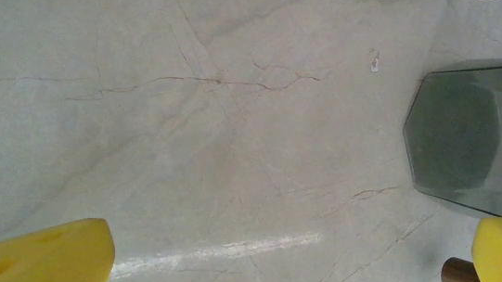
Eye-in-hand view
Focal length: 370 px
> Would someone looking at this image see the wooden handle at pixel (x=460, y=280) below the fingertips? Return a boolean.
true
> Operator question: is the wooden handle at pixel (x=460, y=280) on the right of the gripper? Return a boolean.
true
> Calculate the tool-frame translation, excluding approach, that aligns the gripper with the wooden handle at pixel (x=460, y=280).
right by 0.092 m, down by 0.101 m
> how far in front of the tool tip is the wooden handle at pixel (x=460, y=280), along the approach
0.064 m
